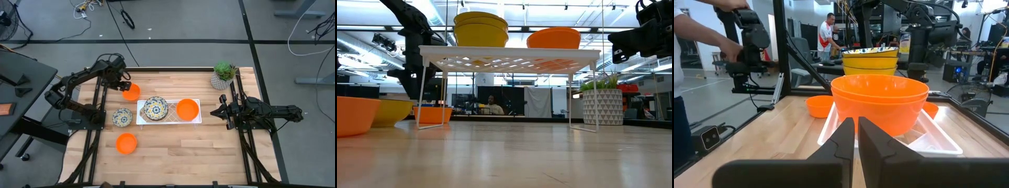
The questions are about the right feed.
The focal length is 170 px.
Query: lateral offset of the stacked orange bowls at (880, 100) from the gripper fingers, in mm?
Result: Just about 27 mm to the right.
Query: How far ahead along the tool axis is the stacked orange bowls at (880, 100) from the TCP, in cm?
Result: Around 5 cm forward.
